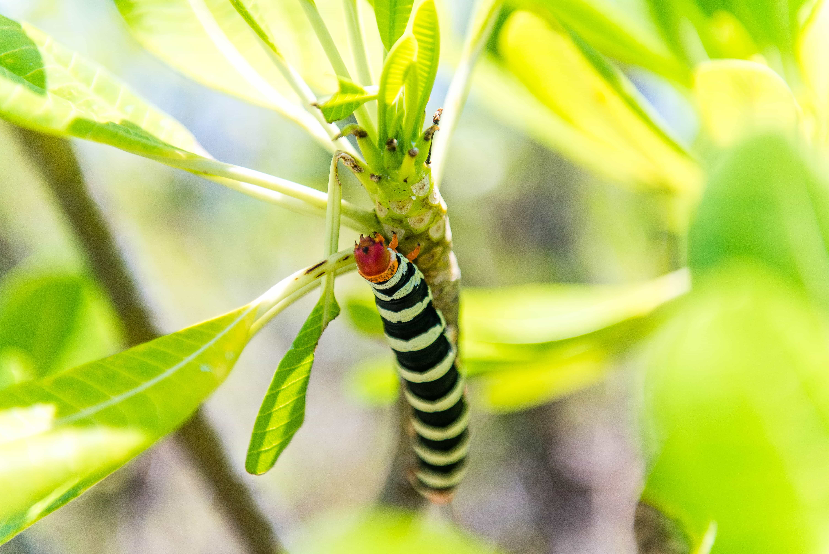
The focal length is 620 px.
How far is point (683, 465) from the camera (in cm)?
13.0
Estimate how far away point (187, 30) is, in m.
0.220
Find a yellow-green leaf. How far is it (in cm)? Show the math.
Location: (596, 101)
Edge pixels: (506, 22), (695, 191)
Apparent span = √((695 - 506)² + (191 - 22)²) = 254 px
Physical span ≈ 11.0 cm
Distance = focal length · physical span / apparent span = 620 · 11.0 / 254 = 26.9 cm
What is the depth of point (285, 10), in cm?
22.0
